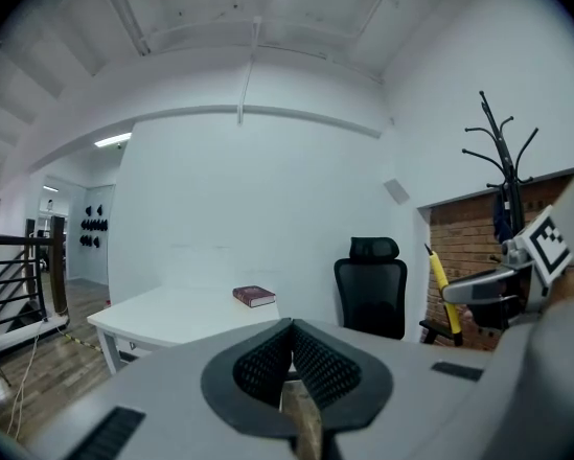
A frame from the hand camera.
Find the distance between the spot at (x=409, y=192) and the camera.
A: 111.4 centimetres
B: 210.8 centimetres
A: 111.4 centimetres
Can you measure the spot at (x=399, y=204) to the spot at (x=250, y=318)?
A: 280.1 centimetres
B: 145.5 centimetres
B: 145.5 centimetres
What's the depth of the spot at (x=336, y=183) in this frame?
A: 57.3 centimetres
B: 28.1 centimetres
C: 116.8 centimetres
C: 116.8 centimetres
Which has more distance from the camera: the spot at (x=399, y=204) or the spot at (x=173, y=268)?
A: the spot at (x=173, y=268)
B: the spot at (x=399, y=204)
B: the spot at (x=399, y=204)
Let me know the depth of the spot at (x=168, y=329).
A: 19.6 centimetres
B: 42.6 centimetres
B: 42.6 centimetres
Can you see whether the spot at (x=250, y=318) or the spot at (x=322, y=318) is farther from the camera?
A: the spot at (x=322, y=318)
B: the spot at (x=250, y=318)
A: the spot at (x=322, y=318)
